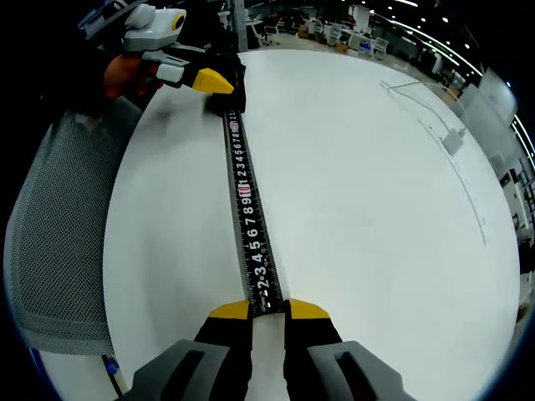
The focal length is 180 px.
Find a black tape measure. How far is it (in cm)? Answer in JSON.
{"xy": [259, 271], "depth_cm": 11.4}
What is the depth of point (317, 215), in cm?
14.4
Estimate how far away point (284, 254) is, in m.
0.132
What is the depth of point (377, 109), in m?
0.211
